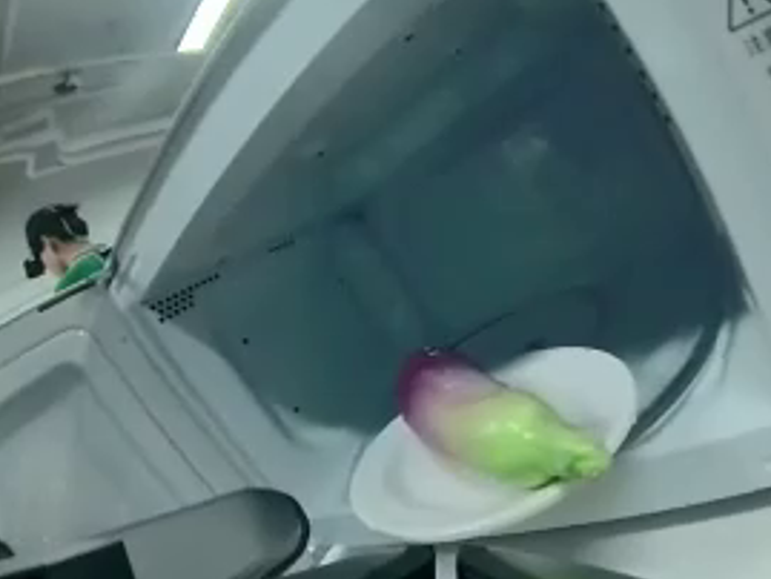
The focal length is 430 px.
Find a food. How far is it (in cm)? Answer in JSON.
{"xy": [480, 422], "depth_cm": 12.3}
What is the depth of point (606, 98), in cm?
29.0
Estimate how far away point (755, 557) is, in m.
0.127
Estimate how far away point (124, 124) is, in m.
2.474
